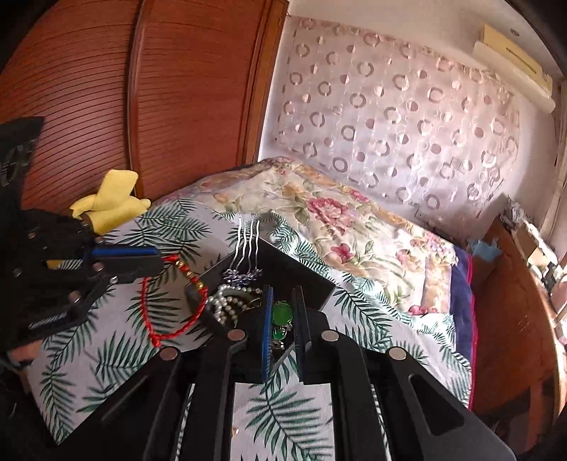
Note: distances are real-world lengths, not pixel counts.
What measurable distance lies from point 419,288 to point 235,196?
0.89 meters

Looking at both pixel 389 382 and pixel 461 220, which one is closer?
pixel 389 382

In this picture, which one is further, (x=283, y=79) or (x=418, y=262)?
(x=283, y=79)

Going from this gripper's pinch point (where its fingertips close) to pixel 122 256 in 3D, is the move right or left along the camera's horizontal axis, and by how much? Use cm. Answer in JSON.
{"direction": "left", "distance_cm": 10.4}

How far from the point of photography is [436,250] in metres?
1.00

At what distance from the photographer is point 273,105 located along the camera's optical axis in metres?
1.96

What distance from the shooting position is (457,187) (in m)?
1.39

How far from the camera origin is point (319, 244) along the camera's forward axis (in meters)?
0.85

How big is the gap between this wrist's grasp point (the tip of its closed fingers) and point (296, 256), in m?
0.62

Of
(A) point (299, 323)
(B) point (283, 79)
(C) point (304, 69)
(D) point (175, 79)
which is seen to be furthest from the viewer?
(B) point (283, 79)

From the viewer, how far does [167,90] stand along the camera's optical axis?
658 millimetres

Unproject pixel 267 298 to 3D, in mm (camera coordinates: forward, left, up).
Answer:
(108, 7, -30)

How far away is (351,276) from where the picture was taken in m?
0.68

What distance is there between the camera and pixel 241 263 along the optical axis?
0.950ft

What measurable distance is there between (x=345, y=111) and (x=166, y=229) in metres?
1.88

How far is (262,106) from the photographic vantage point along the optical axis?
74.42 inches

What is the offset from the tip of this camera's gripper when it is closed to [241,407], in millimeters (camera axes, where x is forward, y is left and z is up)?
(47, 43, -140)

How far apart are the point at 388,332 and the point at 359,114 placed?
1885 millimetres

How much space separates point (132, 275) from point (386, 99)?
2012 millimetres

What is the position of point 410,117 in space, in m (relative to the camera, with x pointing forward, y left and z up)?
(1.368, -1.066, 1.014)

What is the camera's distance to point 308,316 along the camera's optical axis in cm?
9.4

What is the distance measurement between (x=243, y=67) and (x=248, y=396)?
1321mm

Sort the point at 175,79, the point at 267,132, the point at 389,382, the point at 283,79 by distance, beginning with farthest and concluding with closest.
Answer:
the point at 267,132
the point at 283,79
the point at 175,79
the point at 389,382

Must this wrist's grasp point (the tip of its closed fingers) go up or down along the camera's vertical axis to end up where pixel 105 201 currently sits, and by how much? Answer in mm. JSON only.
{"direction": "up", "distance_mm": 146}

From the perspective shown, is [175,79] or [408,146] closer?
[175,79]

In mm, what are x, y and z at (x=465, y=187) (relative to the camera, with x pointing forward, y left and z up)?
(1342, -1569, 451)

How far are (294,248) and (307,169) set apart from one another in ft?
2.62
